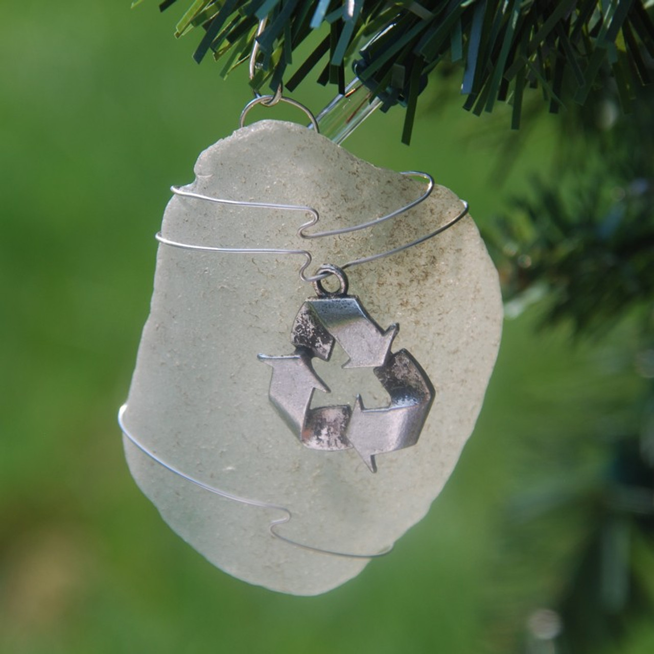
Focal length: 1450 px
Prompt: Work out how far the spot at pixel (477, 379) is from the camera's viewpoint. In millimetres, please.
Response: about 171mm

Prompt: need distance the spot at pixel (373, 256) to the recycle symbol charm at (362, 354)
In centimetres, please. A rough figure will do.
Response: about 1cm

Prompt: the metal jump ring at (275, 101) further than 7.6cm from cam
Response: yes

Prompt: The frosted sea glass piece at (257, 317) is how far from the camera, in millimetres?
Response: about 167mm

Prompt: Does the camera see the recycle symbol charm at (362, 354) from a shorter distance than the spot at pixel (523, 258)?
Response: yes

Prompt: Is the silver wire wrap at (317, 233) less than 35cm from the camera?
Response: yes

